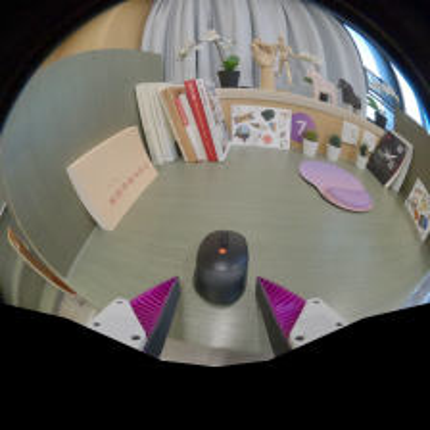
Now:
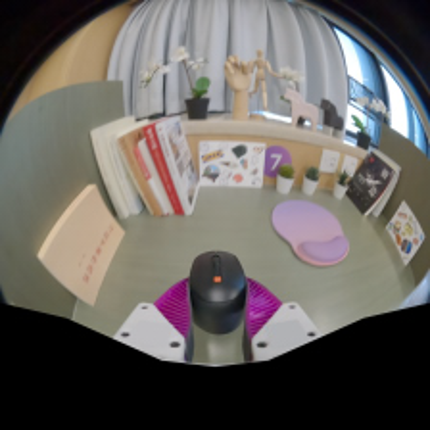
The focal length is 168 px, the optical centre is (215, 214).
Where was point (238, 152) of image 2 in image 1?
[267, 116]
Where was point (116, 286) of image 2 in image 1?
[142, 212]
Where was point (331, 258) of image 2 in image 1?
[356, 204]
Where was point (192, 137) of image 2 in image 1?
[225, 100]
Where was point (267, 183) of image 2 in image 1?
[294, 147]
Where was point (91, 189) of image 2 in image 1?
[131, 128]
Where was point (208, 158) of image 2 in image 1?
[239, 119]
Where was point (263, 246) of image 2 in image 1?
[292, 187]
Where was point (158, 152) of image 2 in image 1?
[197, 102]
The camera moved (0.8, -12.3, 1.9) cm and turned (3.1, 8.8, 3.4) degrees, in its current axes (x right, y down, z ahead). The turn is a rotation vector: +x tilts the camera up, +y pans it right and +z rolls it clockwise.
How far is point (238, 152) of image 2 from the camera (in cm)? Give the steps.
Same point in image 1: (267, 116)
Lens distortion: too large to triangulate
Depth by eye ≈ 50.5 cm
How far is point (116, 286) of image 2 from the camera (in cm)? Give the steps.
Same point in image 1: (142, 212)
Lens distortion: too large to triangulate
Depth by eye ≈ 27.1 cm
